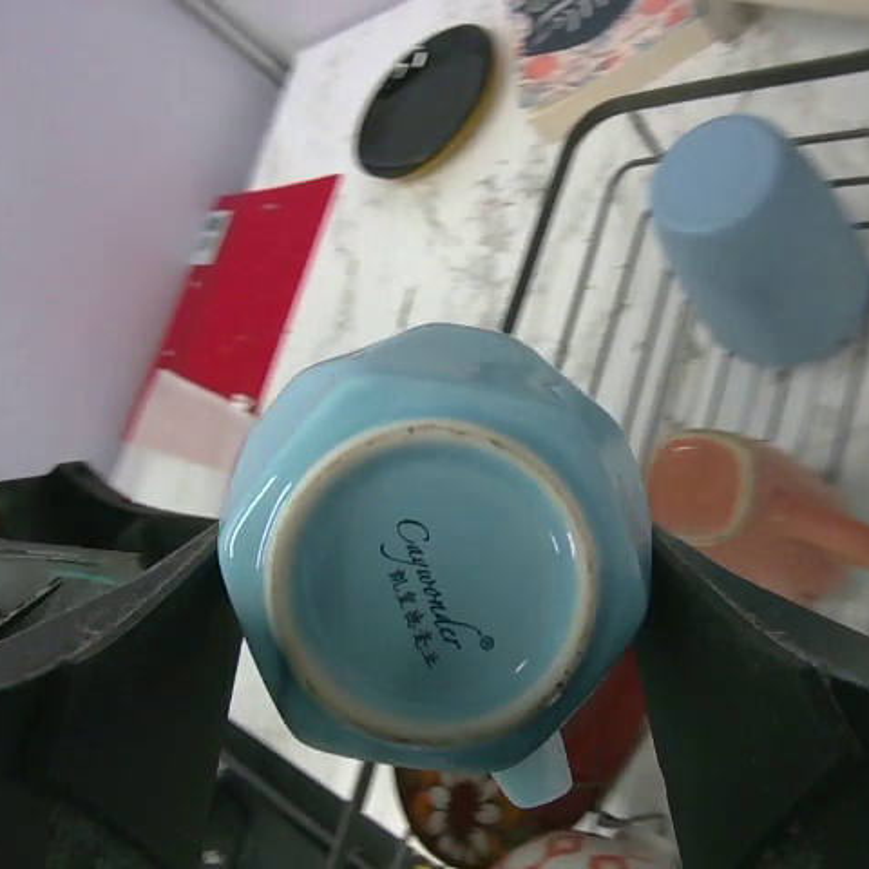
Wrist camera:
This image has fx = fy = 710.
From the viewpoint of this photo, the salmon-pink mug is 9.6 inches away.
To fit around the light-blue cup at pixel (437, 542), the fingers should spread 2.6 inches.
The camera is separated from the light-blue cup at pixel (437, 542) by 4.0 inches.
Going straight from the salmon-pink mug at pixel (726, 493) to the light-blue cup at pixel (437, 542) covers 6.8 inches.
